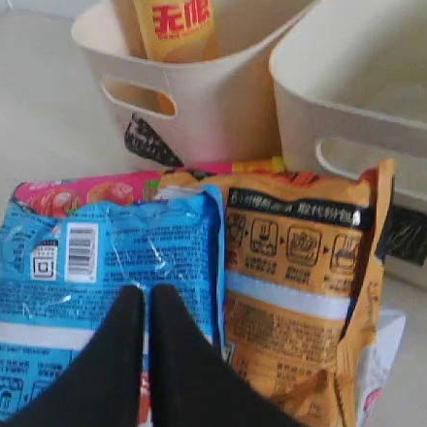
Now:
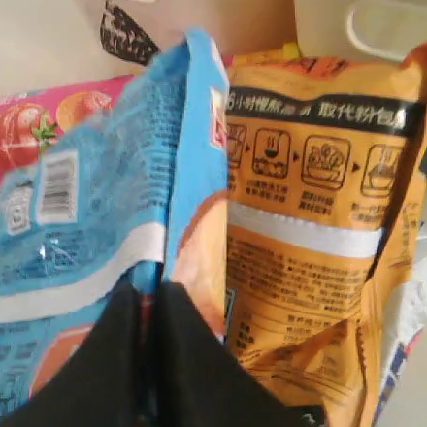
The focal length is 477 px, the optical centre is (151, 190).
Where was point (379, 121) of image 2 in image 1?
[341, 219]
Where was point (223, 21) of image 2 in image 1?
[226, 136]
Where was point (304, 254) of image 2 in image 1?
[289, 314]
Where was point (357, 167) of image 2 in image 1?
[326, 250]
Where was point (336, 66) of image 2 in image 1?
[311, 179]
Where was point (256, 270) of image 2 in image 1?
[252, 326]
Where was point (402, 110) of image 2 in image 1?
[357, 212]
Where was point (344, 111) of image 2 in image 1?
[316, 209]
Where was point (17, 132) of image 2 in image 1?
[52, 210]
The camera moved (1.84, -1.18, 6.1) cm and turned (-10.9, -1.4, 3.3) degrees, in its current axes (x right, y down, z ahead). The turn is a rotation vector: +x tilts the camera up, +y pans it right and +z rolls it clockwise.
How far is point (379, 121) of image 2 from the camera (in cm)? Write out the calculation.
Match in image 1: (341, 219)
Lens distortion: small
Corrected for the turn = (341, 219) rotated by (10.9, 1.4, -3.3) degrees = (355, 116)
Shift in x = 355 - 379 = -24 px
Pixels from centre = 355 - 151 = 204 px
Depth = (focal length · move right - pixels from centre · move ahead) / shift = (477 · 1.84 - 204 · 6.1) / (-24) = (877.68 - 1244.4) / (-24) = -366.72 / (-24) = 15.3 cm
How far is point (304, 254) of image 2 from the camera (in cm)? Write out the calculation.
Match in image 1: (289, 314)
Lens distortion: small
Corrected for the turn = (289, 314) rotated by (10.9, 1.4, -3.3) degrees = (302, 213)
Shift in y = 213 - 254 = -41 px
Pixels from centre = 213 - 190 = 23 px
Depth = (focal length · move down - pixels from centre · move ahead) / shift = (477 · (-1.18) - 23 · 6.1) / (-41) = (-562.86 - 140.3) / (-41) = -703.16 / (-41) = 17.2 cm
